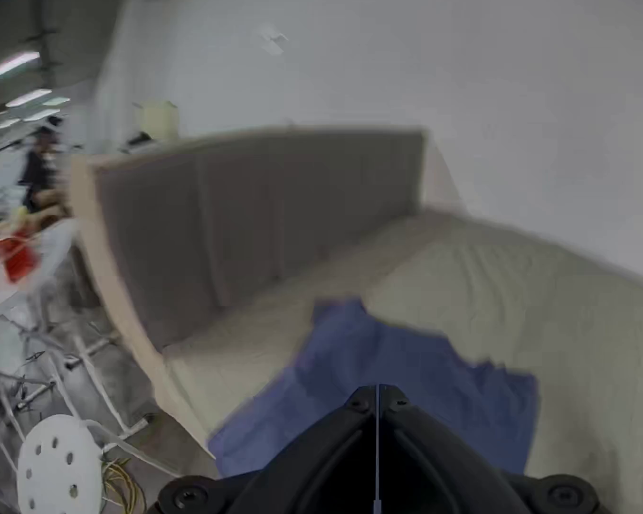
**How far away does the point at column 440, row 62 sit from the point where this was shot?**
875 millimetres

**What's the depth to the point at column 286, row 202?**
579 millimetres

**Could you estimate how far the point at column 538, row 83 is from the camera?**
642 millimetres

